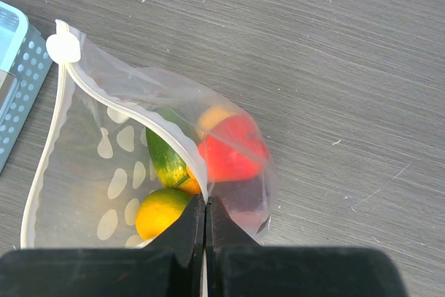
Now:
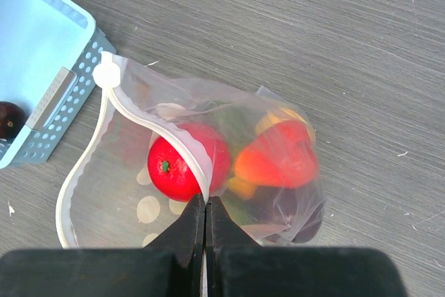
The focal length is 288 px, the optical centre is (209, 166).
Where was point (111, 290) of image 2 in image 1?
on the gripper
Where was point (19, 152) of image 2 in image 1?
out of view
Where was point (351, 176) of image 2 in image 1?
[293, 168]
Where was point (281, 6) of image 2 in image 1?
[212, 9]
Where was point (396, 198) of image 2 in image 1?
[335, 184]
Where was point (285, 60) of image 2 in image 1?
[221, 61]
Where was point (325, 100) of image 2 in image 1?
[262, 97]
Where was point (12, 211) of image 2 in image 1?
out of view
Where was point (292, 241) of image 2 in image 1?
hidden
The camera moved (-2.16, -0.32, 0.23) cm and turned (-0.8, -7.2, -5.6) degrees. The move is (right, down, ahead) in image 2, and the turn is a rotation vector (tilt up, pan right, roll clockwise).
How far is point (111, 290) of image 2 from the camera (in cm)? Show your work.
In image 1: it moves with the camera, so can't triangulate
Estimated depth: about 3.2 cm
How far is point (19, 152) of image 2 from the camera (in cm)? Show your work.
In image 1: out of view, so can't triangulate
Estimated depth: about 33.1 cm
